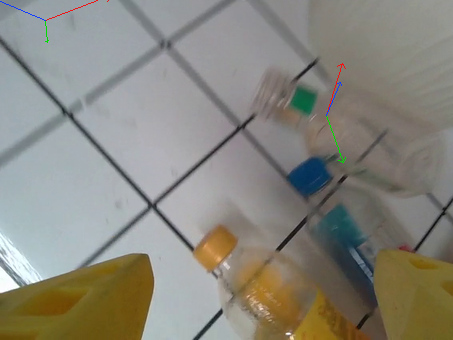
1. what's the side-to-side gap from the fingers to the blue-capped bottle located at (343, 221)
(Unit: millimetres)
About 66 millimetres right.
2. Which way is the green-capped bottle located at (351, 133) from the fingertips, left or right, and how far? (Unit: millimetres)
Should be 91 millimetres right.
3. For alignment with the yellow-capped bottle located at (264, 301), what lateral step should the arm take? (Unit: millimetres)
Approximately 3 millimetres right.
